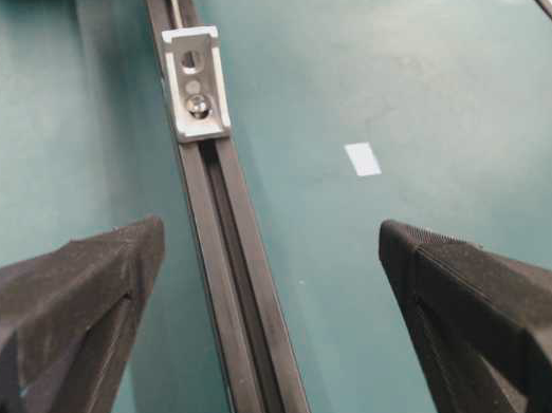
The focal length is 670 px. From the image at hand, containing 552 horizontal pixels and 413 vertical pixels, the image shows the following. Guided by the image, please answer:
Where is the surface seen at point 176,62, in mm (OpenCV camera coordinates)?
(-34, -50, 232)

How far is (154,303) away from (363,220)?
86 millimetres

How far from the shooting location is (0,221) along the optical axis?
0.249 metres

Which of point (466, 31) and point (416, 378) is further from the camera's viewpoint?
point (466, 31)

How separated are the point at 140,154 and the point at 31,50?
0.277ft

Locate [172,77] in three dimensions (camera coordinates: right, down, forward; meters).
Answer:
(-0.035, -0.044, 0.230)

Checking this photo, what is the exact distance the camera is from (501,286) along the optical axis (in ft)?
0.354

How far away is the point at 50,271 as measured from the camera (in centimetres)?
11.9

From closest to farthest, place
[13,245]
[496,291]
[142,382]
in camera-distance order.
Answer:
[496,291], [142,382], [13,245]

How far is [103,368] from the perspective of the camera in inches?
5.22

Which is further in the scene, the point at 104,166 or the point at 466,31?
the point at 466,31

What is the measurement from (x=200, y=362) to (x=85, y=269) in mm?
104

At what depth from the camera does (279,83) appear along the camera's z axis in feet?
1.010

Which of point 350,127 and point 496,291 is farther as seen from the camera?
point 350,127

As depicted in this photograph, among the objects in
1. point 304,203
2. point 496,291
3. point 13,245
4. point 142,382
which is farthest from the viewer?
point 304,203

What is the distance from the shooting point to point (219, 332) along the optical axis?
19.0 cm

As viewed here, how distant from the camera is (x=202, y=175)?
225 mm

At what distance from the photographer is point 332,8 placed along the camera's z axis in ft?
1.134

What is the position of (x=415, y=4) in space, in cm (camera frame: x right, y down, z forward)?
(7.3, -10.5, 35.2)

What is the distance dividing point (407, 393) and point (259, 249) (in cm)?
6.9

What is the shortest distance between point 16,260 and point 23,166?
45 millimetres

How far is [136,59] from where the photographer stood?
30.9 centimetres

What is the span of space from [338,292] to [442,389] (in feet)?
0.372
